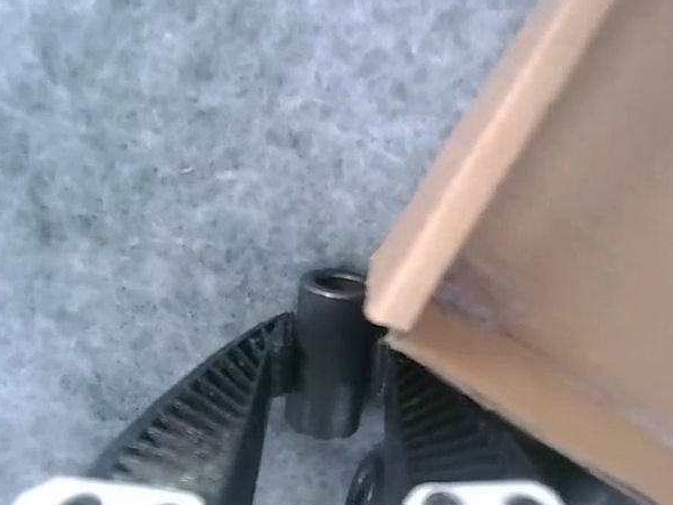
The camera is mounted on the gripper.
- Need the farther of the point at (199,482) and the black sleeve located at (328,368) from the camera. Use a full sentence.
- Comparing the point at (199,482) with the black sleeve located at (328,368), the object at greater depth is the black sleeve located at (328,368).
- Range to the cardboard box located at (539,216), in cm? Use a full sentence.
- From the viewpoint of this photo, the cardboard box located at (539,216) is 13.3 cm away.
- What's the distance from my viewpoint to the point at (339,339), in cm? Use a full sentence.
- The estimated depth of the point at (339,339) from the camera is 12.3 cm.
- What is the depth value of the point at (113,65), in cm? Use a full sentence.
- From the lens, the point at (113,65) is about 13.8 cm away.
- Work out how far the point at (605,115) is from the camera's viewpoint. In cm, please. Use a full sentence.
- The point at (605,115) lies at roughly 12.7 cm from the camera.
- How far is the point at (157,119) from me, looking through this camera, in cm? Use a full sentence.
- The distance between the camera and the point at (157,119) comes out to 14.0 cm.
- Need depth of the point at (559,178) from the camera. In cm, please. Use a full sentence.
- In this image, the depth of the point at (559,178) is roughly 13.1 cm.
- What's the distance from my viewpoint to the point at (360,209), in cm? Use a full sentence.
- By my estimate, the point at (360,209) is 14.1 cm from the camera.
